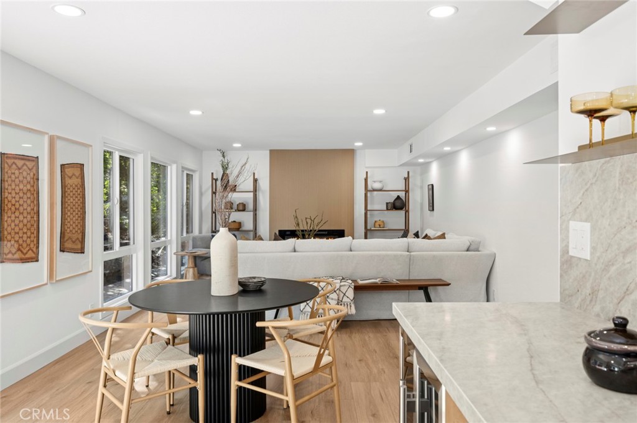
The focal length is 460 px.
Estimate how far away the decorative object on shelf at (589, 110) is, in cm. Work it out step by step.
Opposite edges: (590, 92), (590, 147)
Actual size ≈ 16.3 cm
Apparent size = 147 - 92 = 55 px
Distance = focal length × actual size / apparent size = 460 × 16.3 / 55 = 136.3 cm
